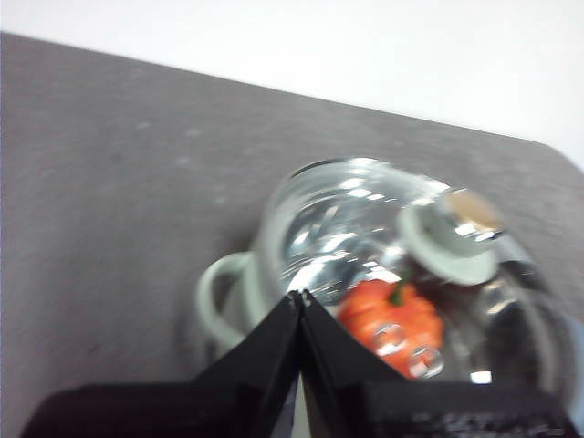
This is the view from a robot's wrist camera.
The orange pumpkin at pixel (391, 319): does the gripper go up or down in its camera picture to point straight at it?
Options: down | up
down
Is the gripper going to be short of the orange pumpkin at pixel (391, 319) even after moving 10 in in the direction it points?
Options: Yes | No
No
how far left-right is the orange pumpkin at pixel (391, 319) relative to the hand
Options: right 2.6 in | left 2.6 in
right 2.6 in
